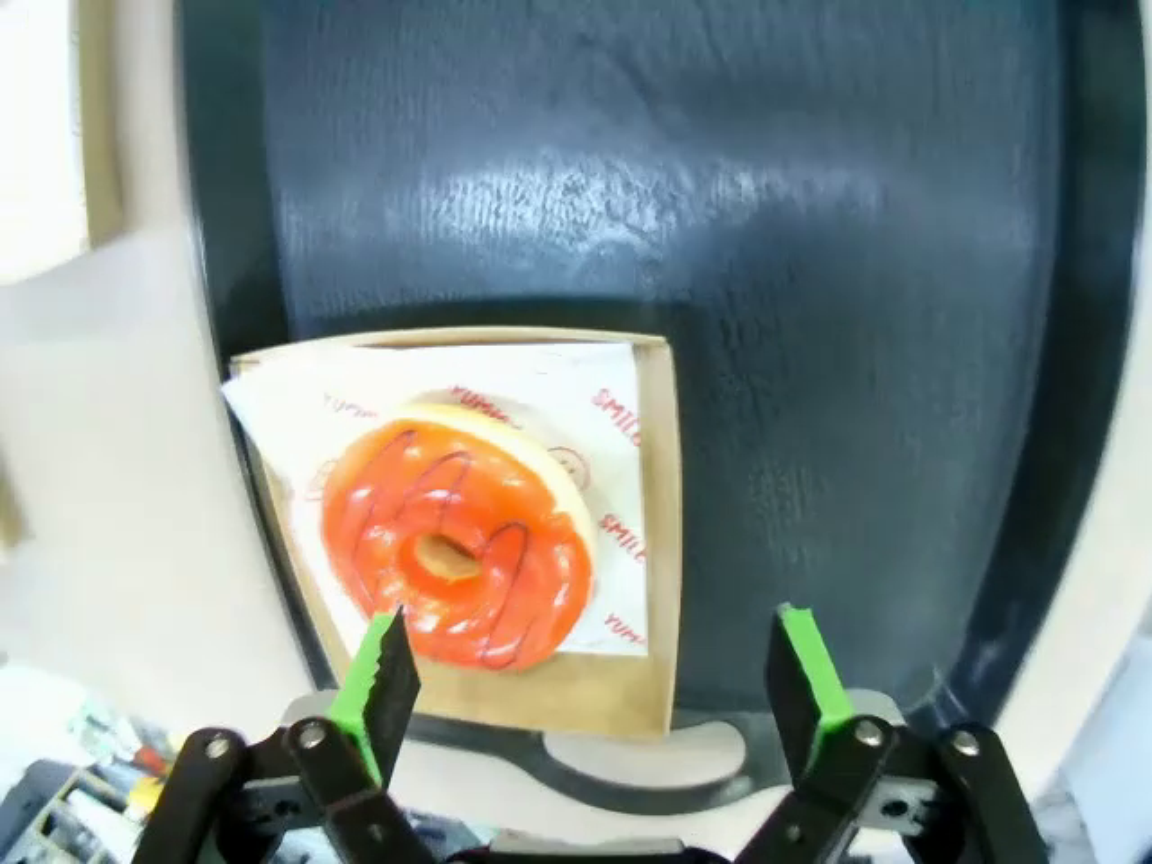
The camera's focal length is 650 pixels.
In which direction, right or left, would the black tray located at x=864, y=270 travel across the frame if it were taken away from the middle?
right
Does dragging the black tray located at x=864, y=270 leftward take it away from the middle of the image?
no
